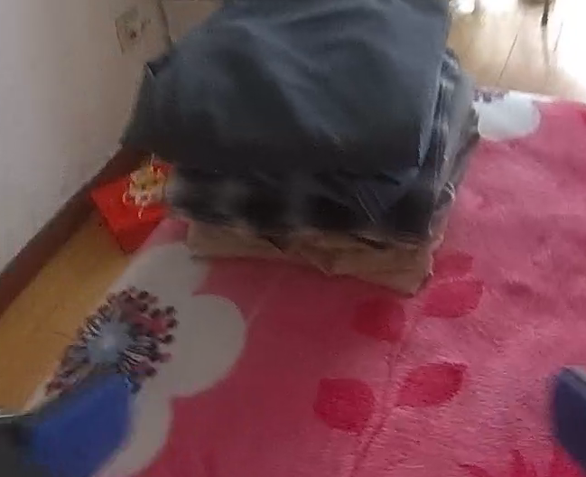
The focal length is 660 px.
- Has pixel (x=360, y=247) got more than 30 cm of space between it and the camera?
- yep
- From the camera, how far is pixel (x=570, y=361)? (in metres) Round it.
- Looks like 0.49 m.
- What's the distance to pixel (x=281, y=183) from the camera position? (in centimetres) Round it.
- Around 53 cm.
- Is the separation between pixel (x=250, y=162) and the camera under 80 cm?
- yep
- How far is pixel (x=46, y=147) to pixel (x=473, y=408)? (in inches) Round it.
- Looks like 46 in.
